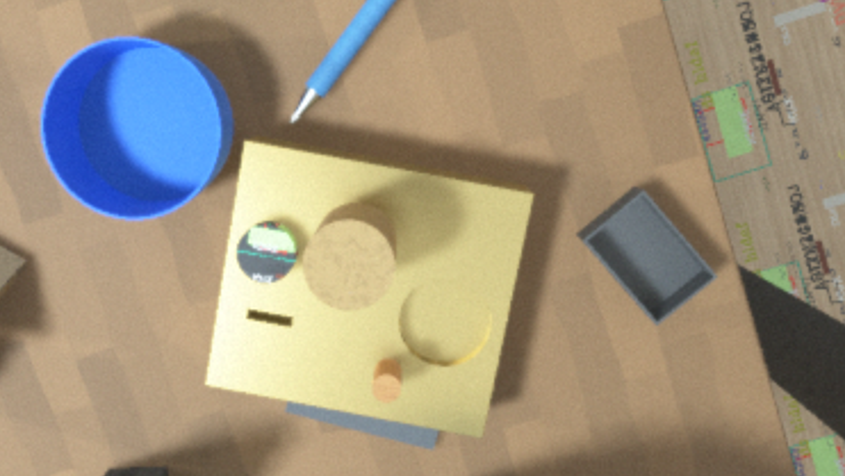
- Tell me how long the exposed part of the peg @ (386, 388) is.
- About 1 inch.
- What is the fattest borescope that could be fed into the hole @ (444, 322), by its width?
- About 2 inches.
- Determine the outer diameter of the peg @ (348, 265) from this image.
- About 2 inches.
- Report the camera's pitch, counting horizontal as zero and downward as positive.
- About 79°.
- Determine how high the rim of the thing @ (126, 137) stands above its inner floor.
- About 2 inches.
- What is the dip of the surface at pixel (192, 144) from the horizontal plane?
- About 0°.
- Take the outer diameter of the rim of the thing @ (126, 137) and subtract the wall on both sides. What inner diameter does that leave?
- About 4 inches.
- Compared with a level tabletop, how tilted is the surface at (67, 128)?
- About 85°.
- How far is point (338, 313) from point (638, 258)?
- About 8 inches.
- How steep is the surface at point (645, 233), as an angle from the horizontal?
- About 0°.
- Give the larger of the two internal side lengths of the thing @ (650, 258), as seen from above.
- About 3 inches.
